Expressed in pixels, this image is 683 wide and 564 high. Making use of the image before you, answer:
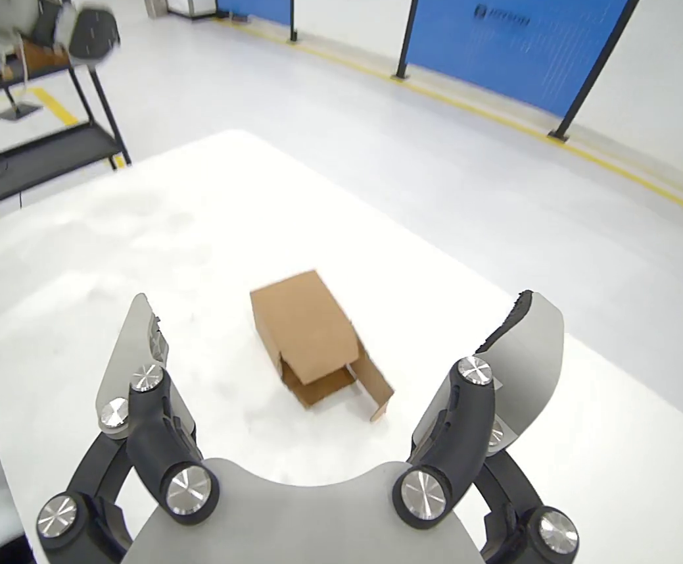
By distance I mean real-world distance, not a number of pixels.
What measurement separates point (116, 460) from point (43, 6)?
40.0cm

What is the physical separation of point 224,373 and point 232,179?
0.392m

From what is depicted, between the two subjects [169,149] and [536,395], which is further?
[169,149]

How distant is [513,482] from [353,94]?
8.888 feet

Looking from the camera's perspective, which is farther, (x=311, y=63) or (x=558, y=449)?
(x=311, y=63)

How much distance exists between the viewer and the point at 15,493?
0.265 meters

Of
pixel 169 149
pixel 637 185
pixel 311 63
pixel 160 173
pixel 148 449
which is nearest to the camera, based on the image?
pixel 148 449

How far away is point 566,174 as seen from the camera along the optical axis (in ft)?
6.318

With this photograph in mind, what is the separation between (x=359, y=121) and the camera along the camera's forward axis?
208.9 cm

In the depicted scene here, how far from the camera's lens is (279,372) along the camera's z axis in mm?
359

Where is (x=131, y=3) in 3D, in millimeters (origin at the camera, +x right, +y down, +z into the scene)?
(-2602, -3453, 3461)

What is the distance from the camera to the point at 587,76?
76.79 inches

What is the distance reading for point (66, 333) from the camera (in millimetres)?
368

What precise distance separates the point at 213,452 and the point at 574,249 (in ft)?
5.726

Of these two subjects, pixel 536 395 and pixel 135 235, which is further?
pixel 135 235

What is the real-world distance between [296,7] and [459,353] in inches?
144.46

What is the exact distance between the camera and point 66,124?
5.609 feet

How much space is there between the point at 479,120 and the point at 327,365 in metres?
2.518

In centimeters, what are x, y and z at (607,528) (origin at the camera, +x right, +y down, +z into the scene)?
(26.1, 24.2, 30.1)

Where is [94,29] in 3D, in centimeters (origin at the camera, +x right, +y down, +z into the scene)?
(-23.1, -23.6, 25.9)

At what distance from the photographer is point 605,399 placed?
0.385 metres

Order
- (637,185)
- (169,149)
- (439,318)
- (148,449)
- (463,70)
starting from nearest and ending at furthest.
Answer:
1. (148,449)
2. (439,318)
3. (169,149)
4. (637,185)
5. (463,70)

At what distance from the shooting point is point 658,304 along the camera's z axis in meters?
1.360
